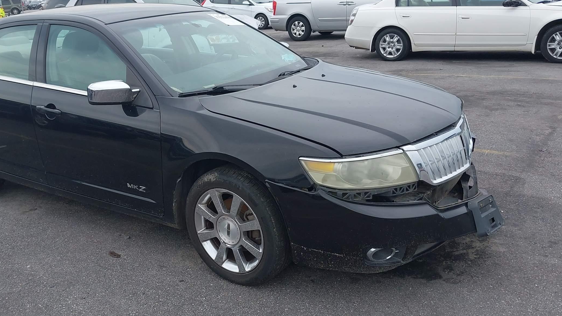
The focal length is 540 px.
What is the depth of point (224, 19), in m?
4.695
